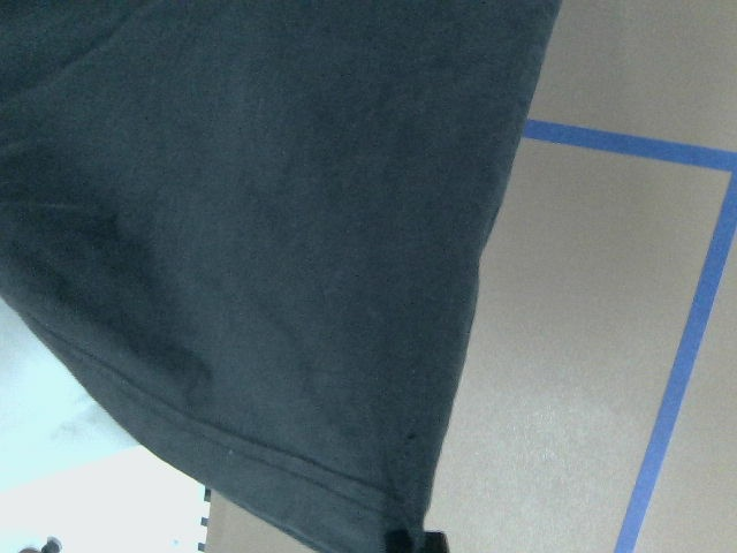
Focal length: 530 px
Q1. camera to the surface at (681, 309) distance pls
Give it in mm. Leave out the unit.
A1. 285

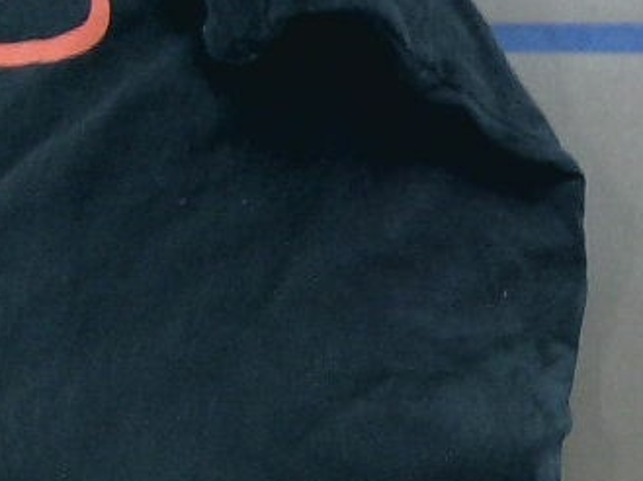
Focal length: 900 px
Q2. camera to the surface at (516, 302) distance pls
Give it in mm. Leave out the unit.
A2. 269

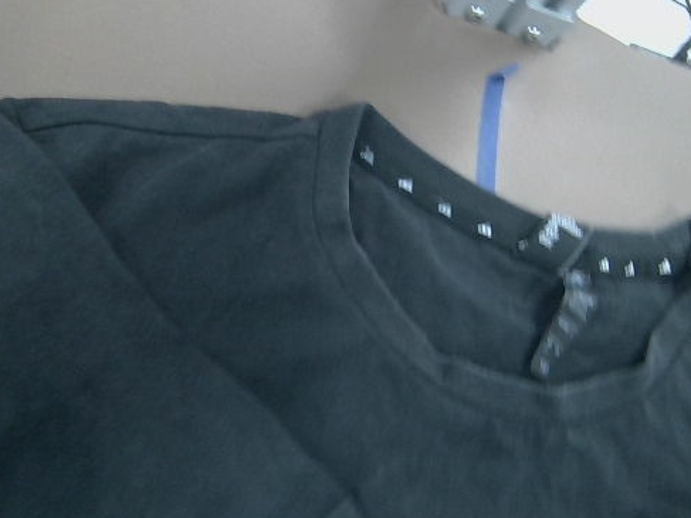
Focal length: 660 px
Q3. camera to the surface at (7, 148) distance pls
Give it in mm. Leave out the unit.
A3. 243

